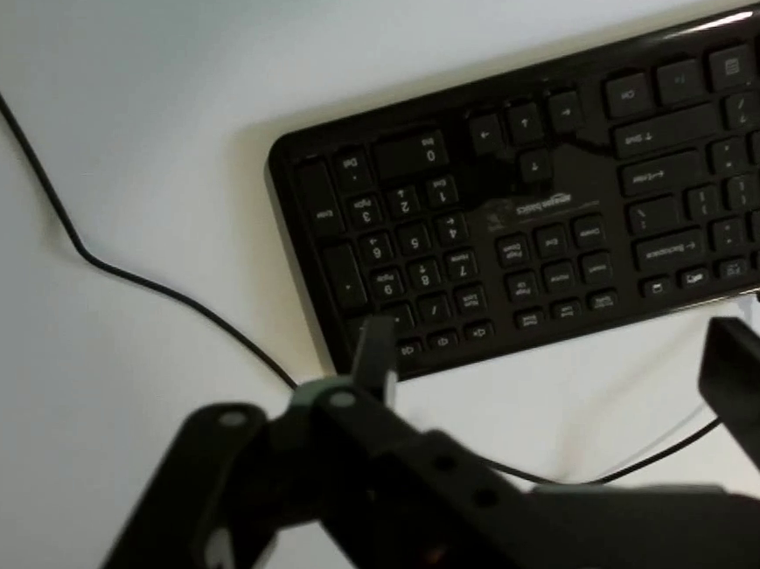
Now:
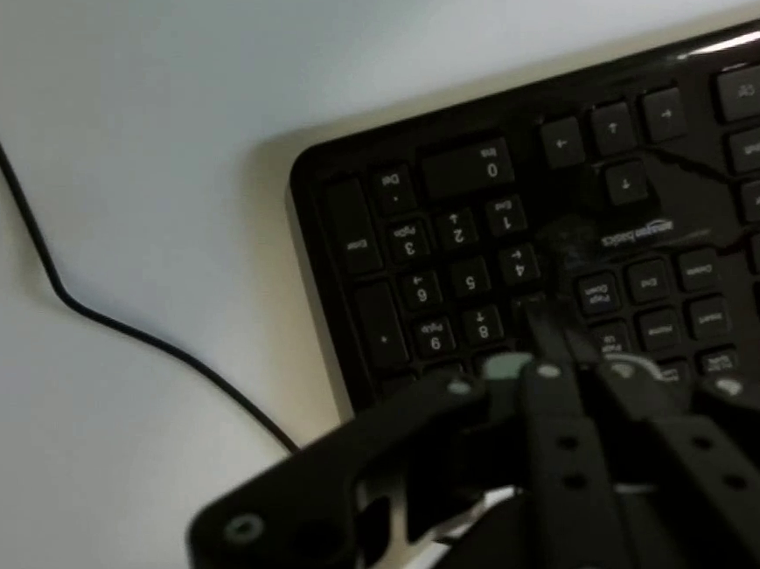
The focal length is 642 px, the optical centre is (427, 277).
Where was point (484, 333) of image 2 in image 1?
[425, 281]
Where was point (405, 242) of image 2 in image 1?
[362, 212]
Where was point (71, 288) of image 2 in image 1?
[89, 247]
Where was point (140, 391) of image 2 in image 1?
[151, 327]
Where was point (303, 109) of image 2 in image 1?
[276, 101]
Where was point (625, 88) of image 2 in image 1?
[538, 88]
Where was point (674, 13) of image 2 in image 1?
[577, 26]
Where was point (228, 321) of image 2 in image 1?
[221, 271]
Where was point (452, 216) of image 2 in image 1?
[400, 191]
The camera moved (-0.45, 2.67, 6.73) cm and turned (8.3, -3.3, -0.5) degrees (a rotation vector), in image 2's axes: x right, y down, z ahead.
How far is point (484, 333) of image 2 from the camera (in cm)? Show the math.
In image 1: (425, 281)
Lens distortion: small
Without the rotation = (425, 281) rotated by (-8.3, 3.3, 0.5) degrees = (462, 375)
Disparity in y = 375 - 333 = 42 px
Pixels from centre = 375 - 277 = 98 px
Depth = (focal length * move down - pixels from centre * move ahead) / disparity = (642 * 2.67 - 98 * 6.73) / 42 = (1714.14 - 659.54) / 42 = 1054.6 / 42 = 25.1 cm
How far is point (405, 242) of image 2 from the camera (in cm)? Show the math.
In image 1: (362, 212)
Lens distortion: small
Without the rotation = (362, 212) rotated by (-8.3, 3.3, 0.5) degrees = (400, 305)
Disparity in y = 305 - 242 = 63 px
Pixels from centre = 305 - 277 = 28 px
Depth = (focal length * move down - pixels from centre * move ahead) / disparity = (642 * 2.67 - 28 * 6.73) / 63 = (1714.14 - 188.44) / 63 = 1525.7 / 63 = 24.2 cm
